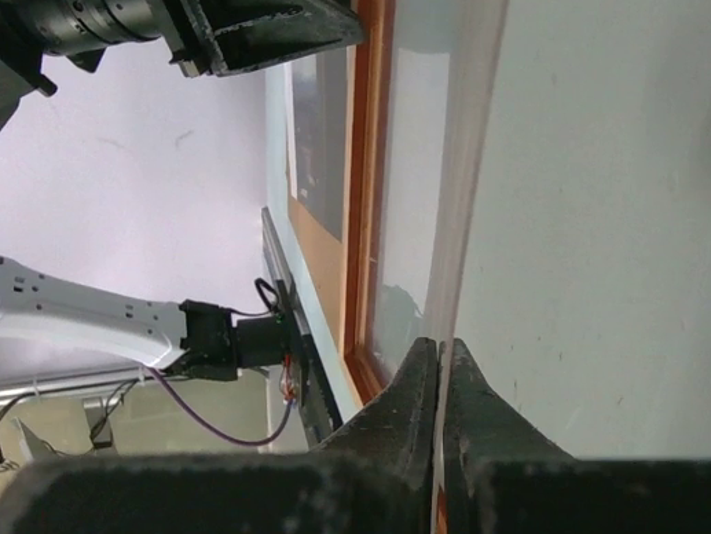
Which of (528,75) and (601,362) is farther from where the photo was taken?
(528,75)

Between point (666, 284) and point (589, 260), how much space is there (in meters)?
0.03

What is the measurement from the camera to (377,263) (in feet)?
1.26

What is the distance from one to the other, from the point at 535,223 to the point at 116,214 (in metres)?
0.88

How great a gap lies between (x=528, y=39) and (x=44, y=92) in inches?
12.58

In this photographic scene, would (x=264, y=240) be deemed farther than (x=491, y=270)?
Yes

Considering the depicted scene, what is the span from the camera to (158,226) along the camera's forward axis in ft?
3.25

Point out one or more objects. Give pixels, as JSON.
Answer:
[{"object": "thin clear sheet", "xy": [473, 113]}]

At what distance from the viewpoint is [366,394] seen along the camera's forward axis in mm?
410

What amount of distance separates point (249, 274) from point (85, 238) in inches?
10.01

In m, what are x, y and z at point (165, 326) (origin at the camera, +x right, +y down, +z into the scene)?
(-0.205, 0.066, 0.686)

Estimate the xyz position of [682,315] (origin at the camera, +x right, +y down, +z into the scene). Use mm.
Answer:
(82, 12, 138)

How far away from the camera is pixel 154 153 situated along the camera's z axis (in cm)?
93.2

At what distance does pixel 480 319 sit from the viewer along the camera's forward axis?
0.815 feet

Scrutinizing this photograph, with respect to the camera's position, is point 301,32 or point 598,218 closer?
point 598,218

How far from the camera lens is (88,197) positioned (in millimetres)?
943

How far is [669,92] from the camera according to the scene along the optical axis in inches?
5.42

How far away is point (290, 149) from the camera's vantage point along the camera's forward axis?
68.2cm
